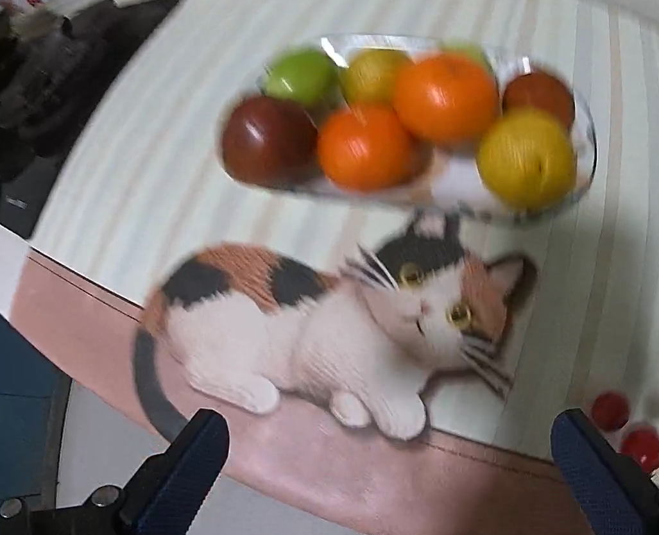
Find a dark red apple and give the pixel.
x=270, y=140
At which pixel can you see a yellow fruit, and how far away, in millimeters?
x=527, y=160, 190 mm
